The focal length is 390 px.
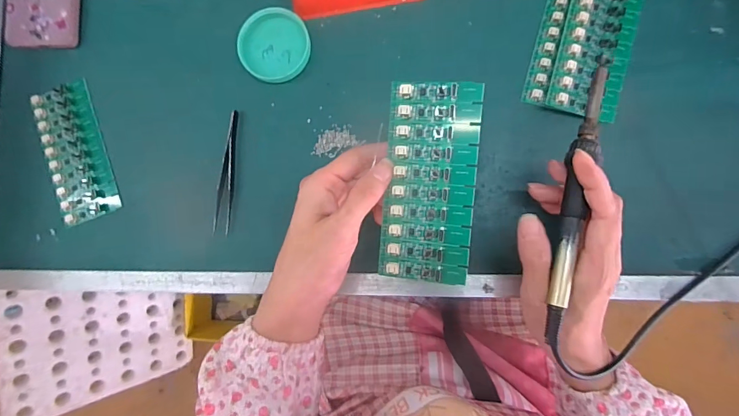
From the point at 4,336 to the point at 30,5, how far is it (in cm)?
66.4

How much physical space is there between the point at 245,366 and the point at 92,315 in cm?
76.9

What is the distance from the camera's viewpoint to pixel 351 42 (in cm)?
36.4

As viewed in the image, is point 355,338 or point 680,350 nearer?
point 355,338

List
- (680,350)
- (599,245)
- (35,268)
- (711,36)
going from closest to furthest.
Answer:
(599,245) < (711,36) < (35,268) < (680,350)

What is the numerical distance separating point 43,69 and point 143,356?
76.2cm

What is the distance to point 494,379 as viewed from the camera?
432 millimetres

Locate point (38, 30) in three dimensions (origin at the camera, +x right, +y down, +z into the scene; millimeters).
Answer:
(-328, -176, 390)

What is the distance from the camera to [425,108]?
0.272 metres

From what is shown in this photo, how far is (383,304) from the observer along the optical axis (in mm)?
486

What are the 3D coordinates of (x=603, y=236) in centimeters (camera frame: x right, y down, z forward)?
(15.2, 1.9, 25.6)

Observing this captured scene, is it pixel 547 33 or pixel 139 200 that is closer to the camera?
pixel 547 33

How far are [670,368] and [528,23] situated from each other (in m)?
1.287

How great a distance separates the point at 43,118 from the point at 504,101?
0.446 m

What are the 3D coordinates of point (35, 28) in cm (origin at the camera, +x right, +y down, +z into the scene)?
(-33.1, -17.8, 39.0)

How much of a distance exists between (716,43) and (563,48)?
13.3 cm

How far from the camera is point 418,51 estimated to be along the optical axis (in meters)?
0.359

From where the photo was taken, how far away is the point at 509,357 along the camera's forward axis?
0.463m

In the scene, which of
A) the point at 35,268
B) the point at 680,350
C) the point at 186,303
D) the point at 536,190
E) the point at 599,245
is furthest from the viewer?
the point at 680,350

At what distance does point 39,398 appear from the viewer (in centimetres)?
78.9

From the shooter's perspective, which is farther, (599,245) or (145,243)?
(145,243)

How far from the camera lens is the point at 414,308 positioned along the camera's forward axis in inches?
18.71

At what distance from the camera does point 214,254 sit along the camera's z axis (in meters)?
0.363
